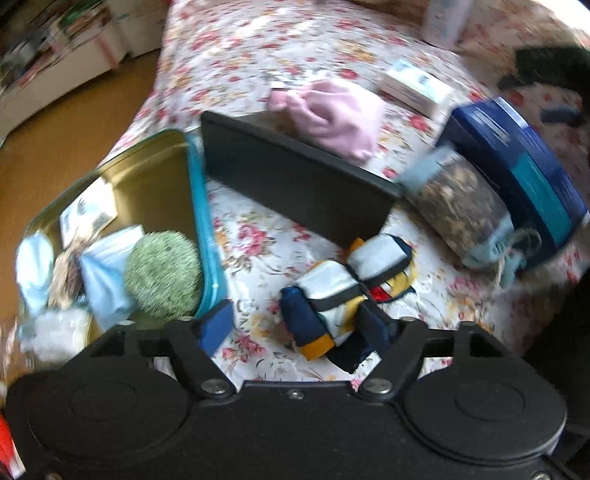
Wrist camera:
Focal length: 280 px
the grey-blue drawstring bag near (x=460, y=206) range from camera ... 0.189 meters
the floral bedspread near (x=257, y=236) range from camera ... 0.228 meters
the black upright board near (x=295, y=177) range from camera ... 0.191 meters
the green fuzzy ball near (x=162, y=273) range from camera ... 0.172 meters
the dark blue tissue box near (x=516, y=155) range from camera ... 0.175 meters
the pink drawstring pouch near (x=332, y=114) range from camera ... 0.214 meters
